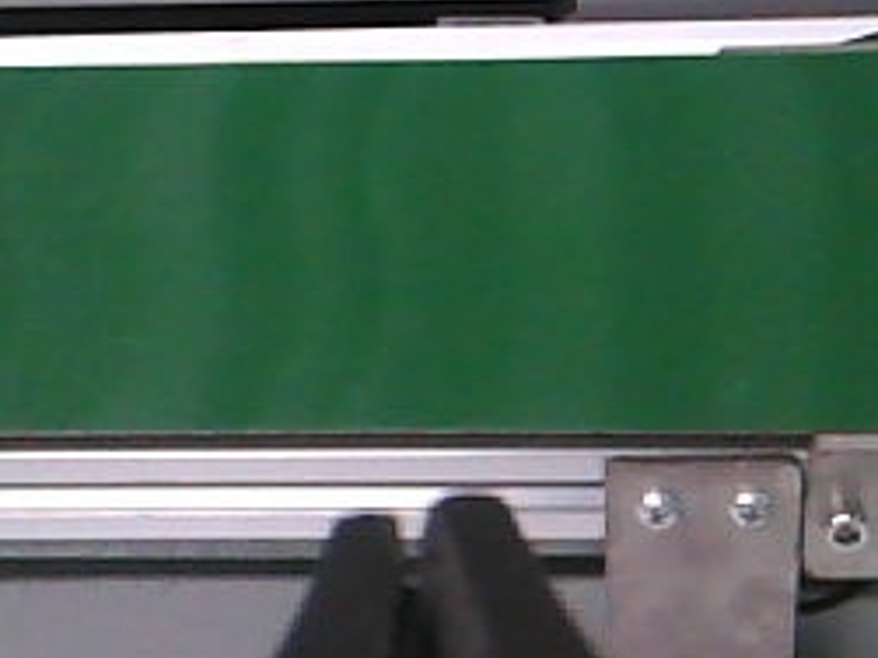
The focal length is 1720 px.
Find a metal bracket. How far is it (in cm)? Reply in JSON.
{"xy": [701, 530], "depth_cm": 29.8}
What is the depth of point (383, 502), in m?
0.302
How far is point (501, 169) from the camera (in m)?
0.378
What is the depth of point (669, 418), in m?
0.297
